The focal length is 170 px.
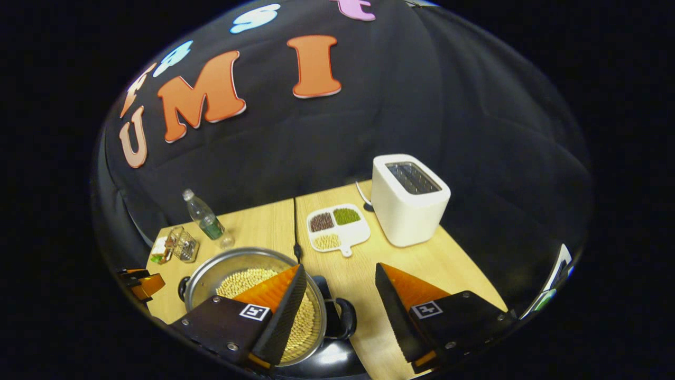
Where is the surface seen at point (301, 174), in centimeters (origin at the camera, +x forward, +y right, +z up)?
(57.2, -12.6, 5.9)

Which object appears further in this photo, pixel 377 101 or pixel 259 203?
pixel 259 203

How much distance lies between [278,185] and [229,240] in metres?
0.276

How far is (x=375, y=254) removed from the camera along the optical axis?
14.99 inches

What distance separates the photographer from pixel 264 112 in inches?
16.01

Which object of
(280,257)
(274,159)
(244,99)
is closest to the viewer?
(280,257)

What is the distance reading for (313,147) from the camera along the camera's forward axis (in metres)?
0.517

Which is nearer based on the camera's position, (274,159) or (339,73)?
(339,73)

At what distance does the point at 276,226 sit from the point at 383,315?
409mm

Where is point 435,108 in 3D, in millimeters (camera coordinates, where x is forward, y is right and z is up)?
(487, 365, 351)

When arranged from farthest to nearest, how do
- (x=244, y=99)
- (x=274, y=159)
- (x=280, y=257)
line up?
(x=274, y=159)
(x=244, y=99)
(x=280, y=257)

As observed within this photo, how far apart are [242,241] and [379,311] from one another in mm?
441

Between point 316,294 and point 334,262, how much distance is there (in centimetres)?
17.8

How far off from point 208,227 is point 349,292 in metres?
0.409

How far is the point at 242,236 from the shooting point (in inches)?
18.26

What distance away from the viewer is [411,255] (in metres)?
0.360

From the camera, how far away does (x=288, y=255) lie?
0.390 meters

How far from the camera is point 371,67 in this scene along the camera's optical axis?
376 millimetres

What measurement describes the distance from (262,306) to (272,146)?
1.634 feet

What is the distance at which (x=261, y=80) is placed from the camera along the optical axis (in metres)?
0.343

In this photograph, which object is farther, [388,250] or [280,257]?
[388,250]

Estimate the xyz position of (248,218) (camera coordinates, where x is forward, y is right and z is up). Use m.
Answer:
(0.538, -0.318, -0.113)

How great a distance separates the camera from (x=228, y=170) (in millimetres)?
486
